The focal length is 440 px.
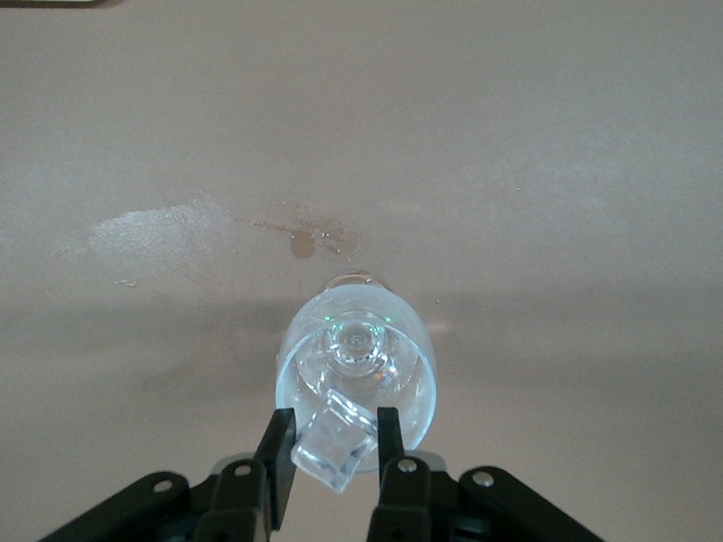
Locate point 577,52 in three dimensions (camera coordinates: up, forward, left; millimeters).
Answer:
(178, 350, -173)

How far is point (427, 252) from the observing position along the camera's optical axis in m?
0.362

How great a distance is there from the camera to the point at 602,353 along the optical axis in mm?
368

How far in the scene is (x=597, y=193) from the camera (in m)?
0.359

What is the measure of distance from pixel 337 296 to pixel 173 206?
0.688ft

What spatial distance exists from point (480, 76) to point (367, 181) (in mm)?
124

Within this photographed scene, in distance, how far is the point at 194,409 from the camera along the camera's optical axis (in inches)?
14.59

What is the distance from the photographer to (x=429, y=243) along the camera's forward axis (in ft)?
1.185

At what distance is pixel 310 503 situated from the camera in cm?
37.5

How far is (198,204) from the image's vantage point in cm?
35.8

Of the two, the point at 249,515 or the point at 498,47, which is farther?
the point at 498,47

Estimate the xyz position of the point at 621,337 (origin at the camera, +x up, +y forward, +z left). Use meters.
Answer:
(-0.054, 0.367, -0.218)

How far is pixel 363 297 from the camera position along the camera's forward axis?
0.731ft

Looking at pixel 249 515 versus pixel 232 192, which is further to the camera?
pixel 232 192

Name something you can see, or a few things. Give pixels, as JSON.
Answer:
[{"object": "glass bowl", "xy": [377, 344]}]

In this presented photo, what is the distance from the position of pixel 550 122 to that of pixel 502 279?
0.134 m

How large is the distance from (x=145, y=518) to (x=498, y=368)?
317mm
